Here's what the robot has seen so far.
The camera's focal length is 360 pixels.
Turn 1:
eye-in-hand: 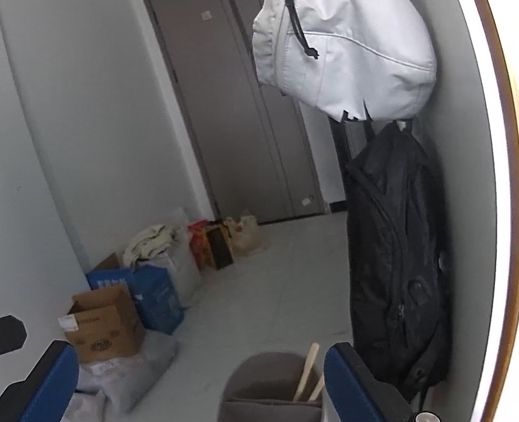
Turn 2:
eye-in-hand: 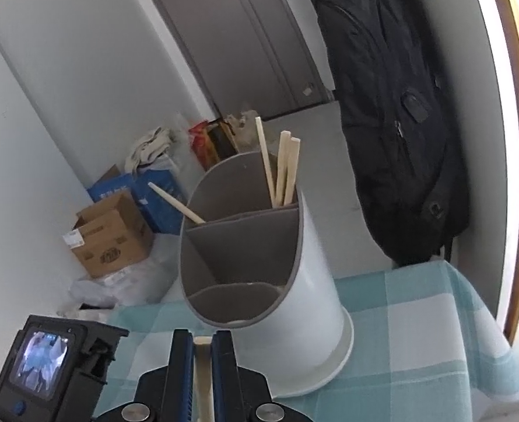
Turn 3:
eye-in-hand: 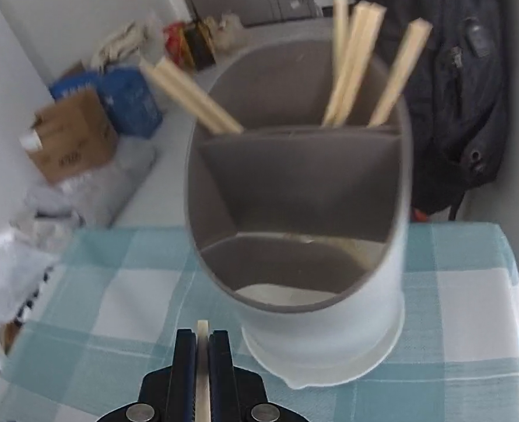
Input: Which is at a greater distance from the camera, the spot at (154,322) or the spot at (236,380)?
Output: the spot at (154,322)
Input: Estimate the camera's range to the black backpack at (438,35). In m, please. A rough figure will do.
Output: about 0.3 meters
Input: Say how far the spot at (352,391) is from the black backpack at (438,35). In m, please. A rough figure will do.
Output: about 0.3 meters
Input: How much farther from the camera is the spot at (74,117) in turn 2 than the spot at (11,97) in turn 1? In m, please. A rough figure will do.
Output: 0.3 meters
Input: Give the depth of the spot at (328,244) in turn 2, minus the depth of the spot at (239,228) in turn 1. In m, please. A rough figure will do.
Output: -1.1 meters
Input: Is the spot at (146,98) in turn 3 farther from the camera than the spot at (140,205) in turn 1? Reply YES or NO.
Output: NO
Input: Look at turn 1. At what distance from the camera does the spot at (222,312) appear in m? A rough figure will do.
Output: about 1.6 meters
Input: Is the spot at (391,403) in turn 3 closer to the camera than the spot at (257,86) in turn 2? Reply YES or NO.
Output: YES
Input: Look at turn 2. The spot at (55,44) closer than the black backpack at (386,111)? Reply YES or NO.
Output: NO
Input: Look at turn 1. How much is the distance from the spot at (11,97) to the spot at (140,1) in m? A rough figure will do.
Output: about 1.6 meters
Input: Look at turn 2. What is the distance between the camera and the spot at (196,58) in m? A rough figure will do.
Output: about 2.5 meters
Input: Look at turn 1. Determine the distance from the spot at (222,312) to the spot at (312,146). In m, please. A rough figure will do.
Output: about 1.4 meters
